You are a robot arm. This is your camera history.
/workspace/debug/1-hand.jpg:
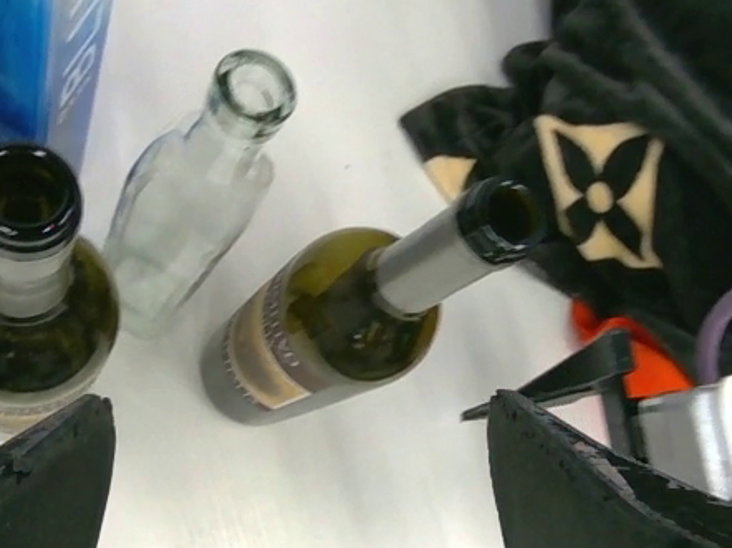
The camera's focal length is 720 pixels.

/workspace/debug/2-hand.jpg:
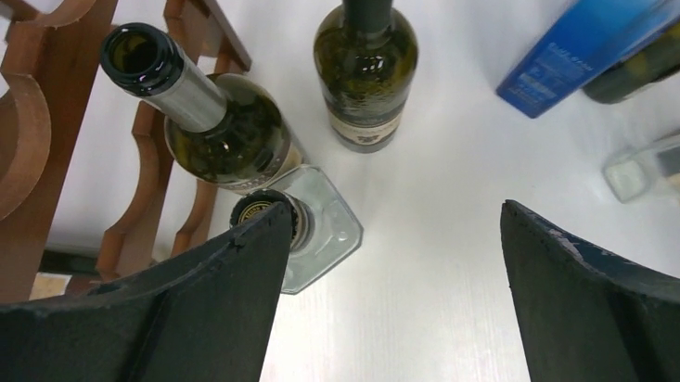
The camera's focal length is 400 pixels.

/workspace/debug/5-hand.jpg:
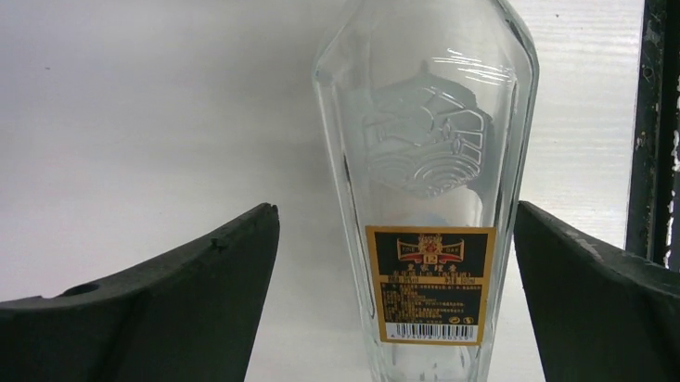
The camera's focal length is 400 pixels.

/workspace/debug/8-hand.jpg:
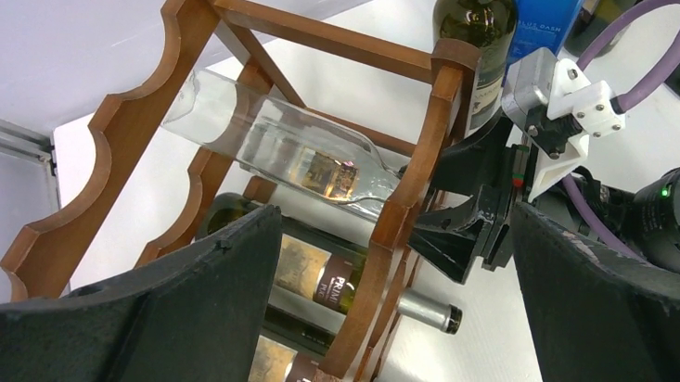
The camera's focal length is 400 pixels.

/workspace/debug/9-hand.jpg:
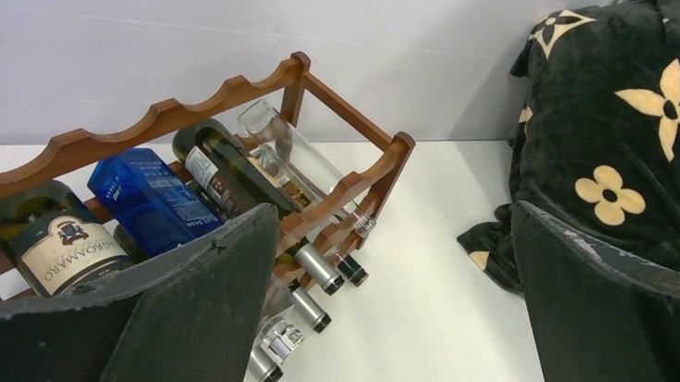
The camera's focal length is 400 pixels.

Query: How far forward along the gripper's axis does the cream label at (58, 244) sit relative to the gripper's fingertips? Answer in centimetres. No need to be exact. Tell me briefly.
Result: 9 cm from the fingertips.
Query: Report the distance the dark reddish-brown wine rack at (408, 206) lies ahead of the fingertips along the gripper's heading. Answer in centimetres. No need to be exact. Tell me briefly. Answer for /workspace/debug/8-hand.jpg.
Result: Roughly 5 cm ahead of the tips.
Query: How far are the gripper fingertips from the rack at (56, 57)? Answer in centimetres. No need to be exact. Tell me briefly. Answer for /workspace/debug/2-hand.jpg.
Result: 18 cm in a straight line.
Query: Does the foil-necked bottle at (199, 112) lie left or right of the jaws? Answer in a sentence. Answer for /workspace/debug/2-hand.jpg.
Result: It's left for the foil-necked bottle at (199, 112).
